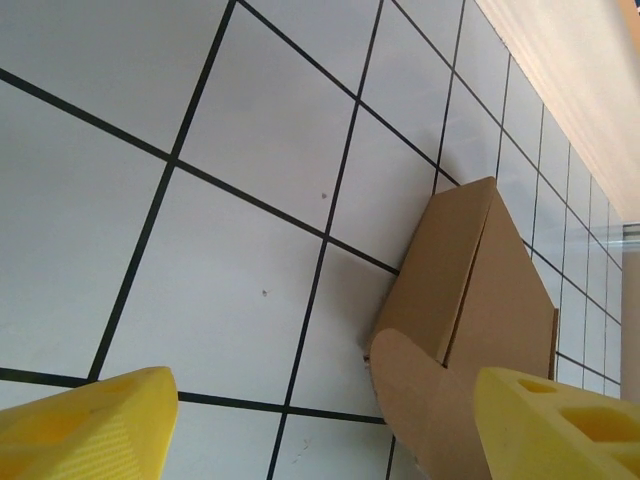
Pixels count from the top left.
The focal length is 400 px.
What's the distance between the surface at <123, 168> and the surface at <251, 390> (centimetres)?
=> 12.2
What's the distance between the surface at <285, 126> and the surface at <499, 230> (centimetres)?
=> 16.5
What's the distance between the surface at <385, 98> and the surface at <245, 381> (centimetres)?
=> 21.5
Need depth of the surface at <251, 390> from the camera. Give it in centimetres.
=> 20.1
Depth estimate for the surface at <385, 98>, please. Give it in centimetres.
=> 28.9
